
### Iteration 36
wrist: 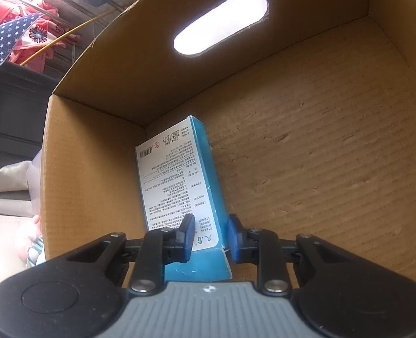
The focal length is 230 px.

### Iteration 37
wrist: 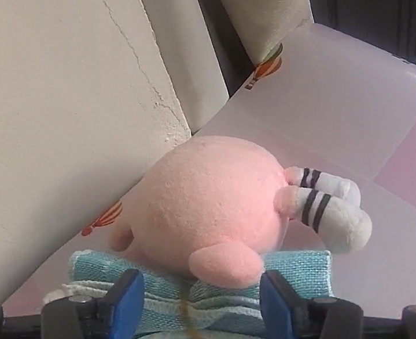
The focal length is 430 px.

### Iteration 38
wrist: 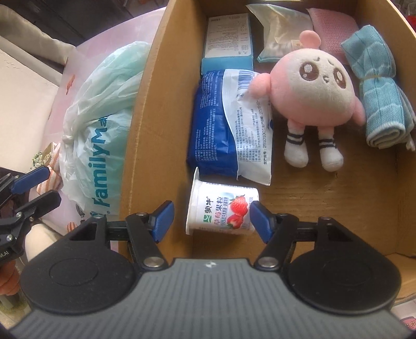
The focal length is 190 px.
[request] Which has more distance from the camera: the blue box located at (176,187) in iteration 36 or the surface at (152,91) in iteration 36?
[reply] The surface at (152,91) in iteration 36.
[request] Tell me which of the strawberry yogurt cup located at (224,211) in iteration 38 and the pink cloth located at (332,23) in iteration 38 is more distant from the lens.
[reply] The pink cloth.
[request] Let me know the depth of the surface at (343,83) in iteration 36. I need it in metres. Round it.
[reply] 0.14 m.
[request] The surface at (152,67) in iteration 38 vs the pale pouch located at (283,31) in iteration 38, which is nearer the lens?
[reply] The surface at (152,67) in iteration 38.
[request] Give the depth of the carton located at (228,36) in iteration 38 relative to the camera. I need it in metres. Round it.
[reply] 0.25 m.
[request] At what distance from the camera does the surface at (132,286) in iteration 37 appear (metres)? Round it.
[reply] 0.12 m.
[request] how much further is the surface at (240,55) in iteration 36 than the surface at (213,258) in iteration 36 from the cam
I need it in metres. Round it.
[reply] 0.04 m.
